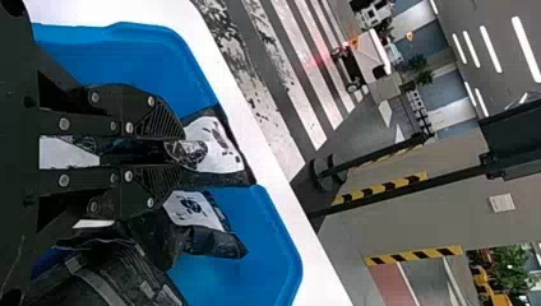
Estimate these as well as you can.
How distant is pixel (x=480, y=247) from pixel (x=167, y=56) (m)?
2.64 m
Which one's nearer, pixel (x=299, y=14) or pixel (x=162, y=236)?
pixel (x=162, y=236)
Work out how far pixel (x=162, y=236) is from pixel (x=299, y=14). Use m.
4.03 m
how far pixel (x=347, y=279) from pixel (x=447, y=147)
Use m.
1.42 m
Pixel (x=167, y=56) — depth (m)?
0.30 m
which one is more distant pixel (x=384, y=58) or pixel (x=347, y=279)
pixel (x=384, y=58)
